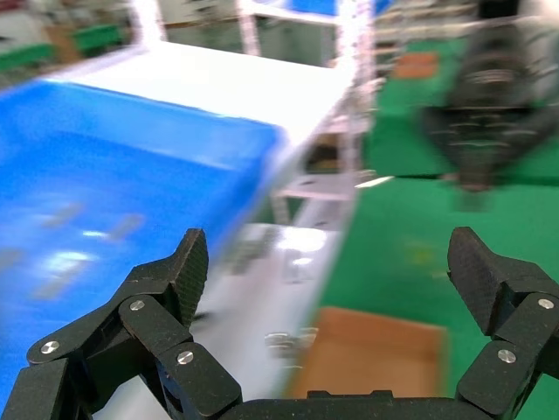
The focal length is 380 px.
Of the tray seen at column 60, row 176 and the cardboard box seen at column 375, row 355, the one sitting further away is the cardboard box.
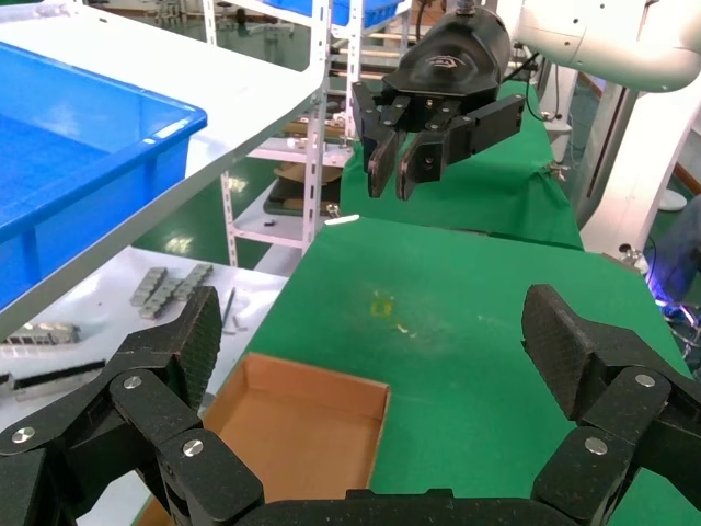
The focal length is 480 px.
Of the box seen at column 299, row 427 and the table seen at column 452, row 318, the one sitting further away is the table.
